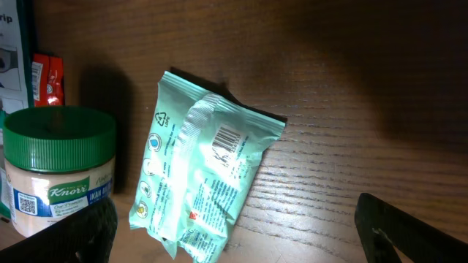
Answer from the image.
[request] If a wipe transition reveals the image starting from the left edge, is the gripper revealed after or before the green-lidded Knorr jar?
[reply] after
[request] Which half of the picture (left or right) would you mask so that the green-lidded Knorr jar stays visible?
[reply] right
